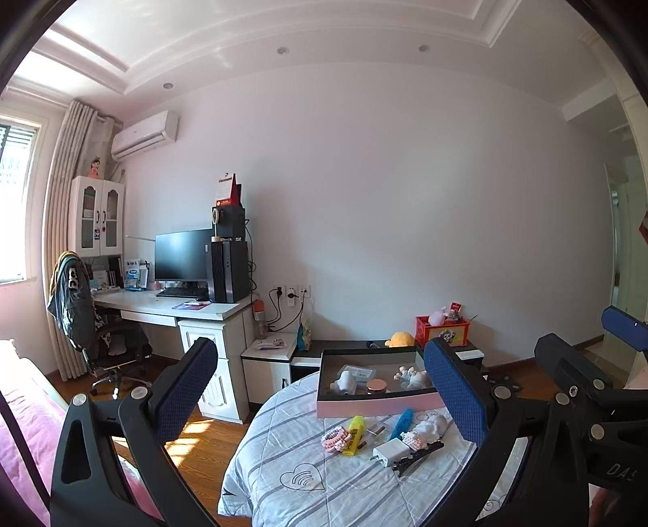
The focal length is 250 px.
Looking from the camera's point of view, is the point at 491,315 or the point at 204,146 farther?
the point at 204,146

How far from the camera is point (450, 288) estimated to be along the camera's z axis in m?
1.580

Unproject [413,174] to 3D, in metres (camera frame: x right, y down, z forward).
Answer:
(0.659, -0.645, 1.562)

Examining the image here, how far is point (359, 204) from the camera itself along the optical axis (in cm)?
161.4

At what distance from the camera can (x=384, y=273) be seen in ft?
5.327

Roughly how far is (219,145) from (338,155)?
94.8cm

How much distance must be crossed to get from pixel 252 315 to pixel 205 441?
0.868 m

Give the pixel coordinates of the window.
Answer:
(14, 203)

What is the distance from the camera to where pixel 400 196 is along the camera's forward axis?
158.3 centimetres

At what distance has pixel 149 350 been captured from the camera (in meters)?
1.476

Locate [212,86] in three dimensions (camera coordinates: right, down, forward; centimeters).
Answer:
(-96.7, -163.2, 166.7)

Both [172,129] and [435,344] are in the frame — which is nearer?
[435,344]

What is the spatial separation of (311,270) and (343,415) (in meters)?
1.260

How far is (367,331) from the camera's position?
1.658 m

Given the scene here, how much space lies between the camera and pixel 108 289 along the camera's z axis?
5.296 feet

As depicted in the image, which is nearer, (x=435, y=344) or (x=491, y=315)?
(x=435, y=344)

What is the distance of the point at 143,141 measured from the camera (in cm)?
163.7

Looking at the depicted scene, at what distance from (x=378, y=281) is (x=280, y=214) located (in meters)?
0.802
